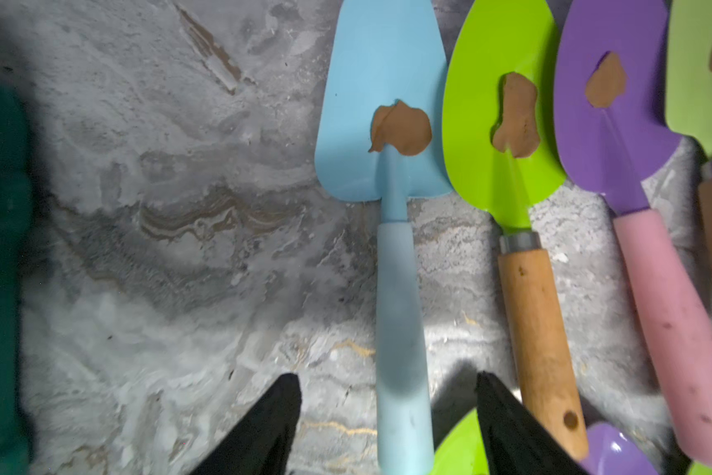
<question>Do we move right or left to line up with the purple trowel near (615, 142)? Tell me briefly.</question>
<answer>Relative to the gripper, the purple trowel near (615, 142) is on the right.</answer>
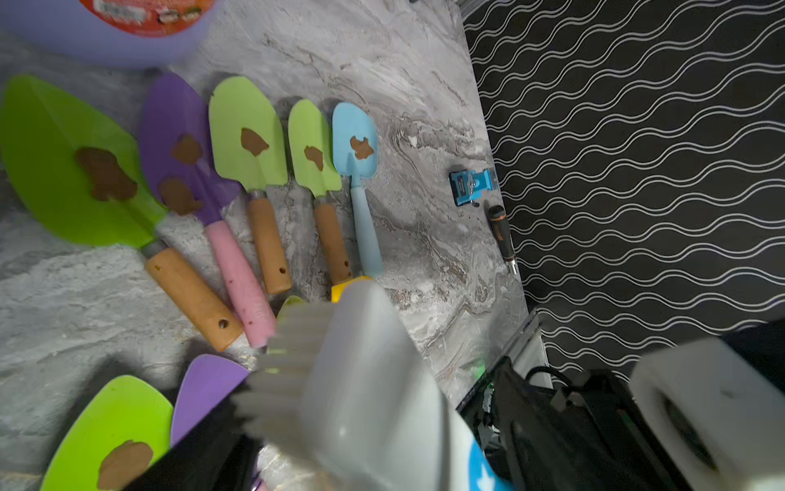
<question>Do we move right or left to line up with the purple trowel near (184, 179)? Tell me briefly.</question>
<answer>Relative to the gripper, the purple trowel near (184, 179) is on the left.</answer>
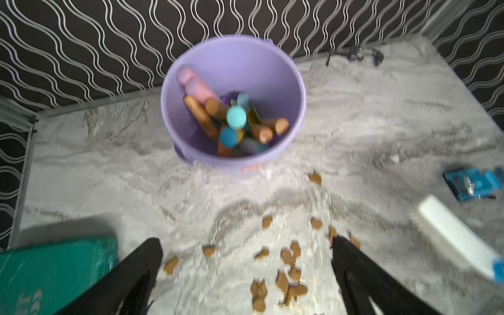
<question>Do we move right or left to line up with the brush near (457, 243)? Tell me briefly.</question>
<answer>Relative to the gripper, the brush near (457, 243) is on the right.</answer>
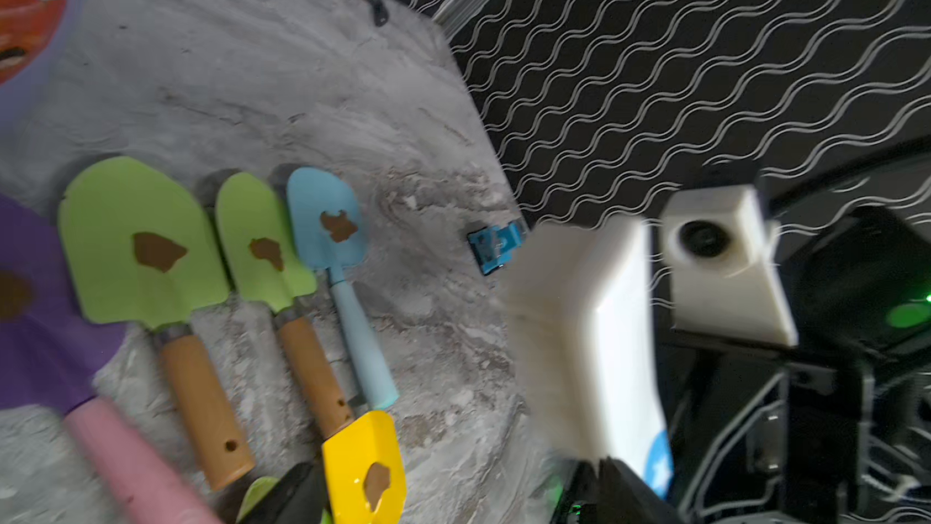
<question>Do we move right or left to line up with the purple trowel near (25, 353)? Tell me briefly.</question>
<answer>Relative to the gripper, the purple trowel near (25, 353) is on the left.</answer>
